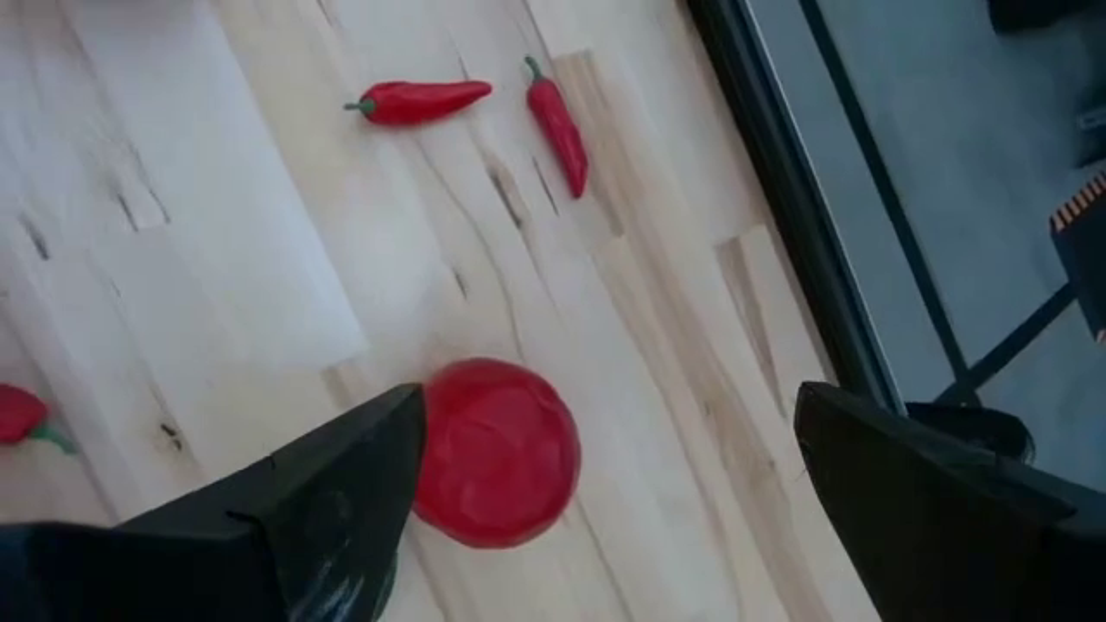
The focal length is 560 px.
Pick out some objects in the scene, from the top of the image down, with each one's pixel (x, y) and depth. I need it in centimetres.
red chili pepper: [545, 99]; 25.6 cm
red chili pepper: [389, 102]; 22.5 cm
red chili pepper: [21, 412]; 17.1 cm
red tomato: [502, 462]; 18.3 cm

